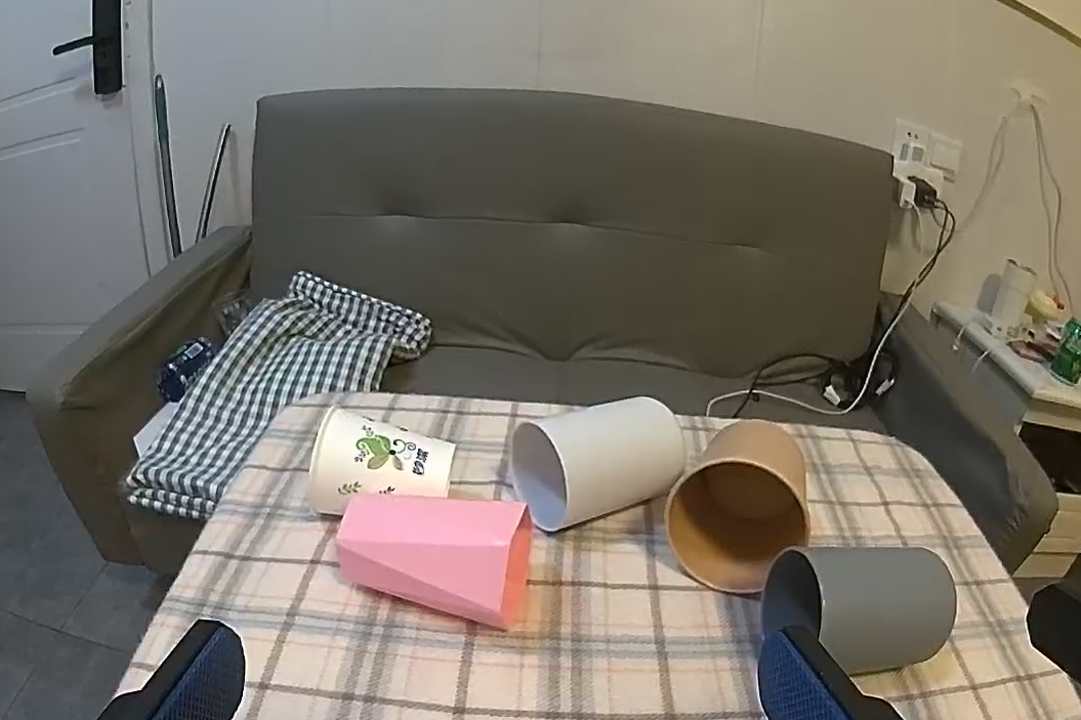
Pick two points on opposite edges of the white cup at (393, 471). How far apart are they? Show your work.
True size ≈ 8.1 cm
Opposite edges: (312, 457), (448, 482)
Apparent size = sqrt((448 - 312)^2 + (482 - 457)^2) = 138 px
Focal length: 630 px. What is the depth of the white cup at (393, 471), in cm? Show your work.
Distance = focal length * true size / apparent size = 630 * 8.1 / 138 = 37.0 cm
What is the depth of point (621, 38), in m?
0.910
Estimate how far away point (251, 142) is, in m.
1.069
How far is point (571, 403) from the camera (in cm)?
94.1
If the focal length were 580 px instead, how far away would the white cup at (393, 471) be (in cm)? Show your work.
Distance = focal length * true size / apparent size = 580 * 8.1 / 138 = 34.0 cm
